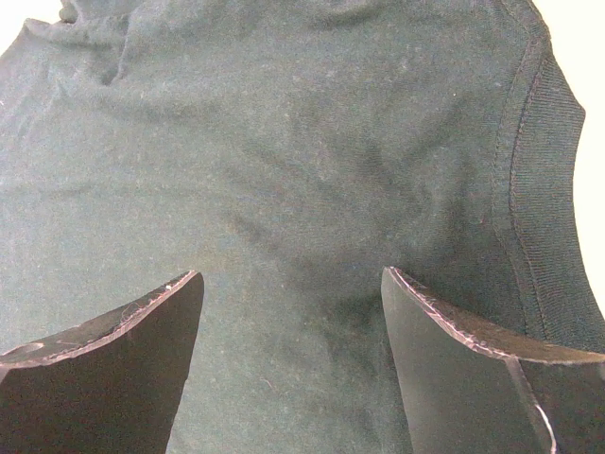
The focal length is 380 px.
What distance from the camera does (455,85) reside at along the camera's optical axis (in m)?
0.153

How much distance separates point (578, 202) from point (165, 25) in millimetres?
242

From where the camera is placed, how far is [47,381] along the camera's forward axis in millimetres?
60

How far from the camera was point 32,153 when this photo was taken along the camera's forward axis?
33.6 cm

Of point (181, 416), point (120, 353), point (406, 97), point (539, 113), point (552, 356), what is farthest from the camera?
point (181, 416)

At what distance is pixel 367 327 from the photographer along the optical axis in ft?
0.569

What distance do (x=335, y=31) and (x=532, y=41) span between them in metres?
0.087

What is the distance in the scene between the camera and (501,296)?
143 millimetres

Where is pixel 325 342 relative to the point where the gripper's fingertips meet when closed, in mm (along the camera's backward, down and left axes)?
(-36, 37, -16)

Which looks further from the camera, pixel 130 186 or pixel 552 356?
pixel 130 186

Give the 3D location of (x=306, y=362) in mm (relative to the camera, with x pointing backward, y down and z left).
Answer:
(-191, 68, -1)

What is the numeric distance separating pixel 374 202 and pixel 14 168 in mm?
363

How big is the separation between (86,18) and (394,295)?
1.002 feet

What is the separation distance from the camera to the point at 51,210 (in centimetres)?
32.1

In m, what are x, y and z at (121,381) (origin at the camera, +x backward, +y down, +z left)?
(-0.083, 0.034, 0.041)

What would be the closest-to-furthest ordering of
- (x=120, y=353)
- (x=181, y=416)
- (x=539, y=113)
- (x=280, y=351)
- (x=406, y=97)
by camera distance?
(x=120, y=353), (x=539, y=113), (x=406, y=97), (x=280, y=351), (x=181, y=416)

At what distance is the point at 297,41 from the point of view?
19.1cm

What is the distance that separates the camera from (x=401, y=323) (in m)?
0.122

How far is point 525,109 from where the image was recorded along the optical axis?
0.136 m

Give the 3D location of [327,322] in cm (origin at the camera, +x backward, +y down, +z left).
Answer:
(-18.4, 4.5, -1.1)

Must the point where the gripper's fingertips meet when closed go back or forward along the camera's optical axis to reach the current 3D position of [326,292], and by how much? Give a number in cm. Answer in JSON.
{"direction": "forward", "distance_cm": 3.5}

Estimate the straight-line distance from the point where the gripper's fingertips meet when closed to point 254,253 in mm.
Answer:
63

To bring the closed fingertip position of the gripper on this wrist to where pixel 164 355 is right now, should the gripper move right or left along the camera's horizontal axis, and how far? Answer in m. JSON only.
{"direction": "left", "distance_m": 0.035}

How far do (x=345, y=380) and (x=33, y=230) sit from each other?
0.319m

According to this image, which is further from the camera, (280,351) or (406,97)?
(280,351)

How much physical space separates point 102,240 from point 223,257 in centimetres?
12.5

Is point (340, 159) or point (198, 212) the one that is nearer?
point (340, 159)
